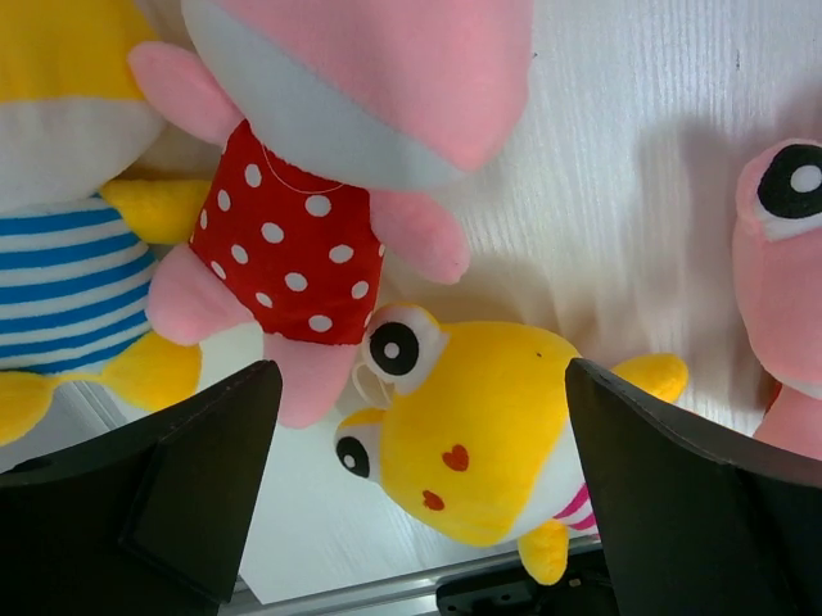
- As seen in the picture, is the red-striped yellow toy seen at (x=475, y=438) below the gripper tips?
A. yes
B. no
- A.
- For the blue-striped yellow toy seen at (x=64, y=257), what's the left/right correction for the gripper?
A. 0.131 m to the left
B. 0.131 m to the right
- A.
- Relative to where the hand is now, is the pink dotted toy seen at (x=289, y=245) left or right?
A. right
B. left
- B.
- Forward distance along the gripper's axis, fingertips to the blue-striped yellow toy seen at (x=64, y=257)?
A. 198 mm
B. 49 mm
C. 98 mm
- B.
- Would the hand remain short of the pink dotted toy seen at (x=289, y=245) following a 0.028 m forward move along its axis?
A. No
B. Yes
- B.
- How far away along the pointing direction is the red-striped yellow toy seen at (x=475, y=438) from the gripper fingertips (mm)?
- 9 mm
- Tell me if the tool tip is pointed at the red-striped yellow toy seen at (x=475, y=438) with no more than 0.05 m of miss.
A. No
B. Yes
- A.
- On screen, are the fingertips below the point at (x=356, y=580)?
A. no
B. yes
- A.
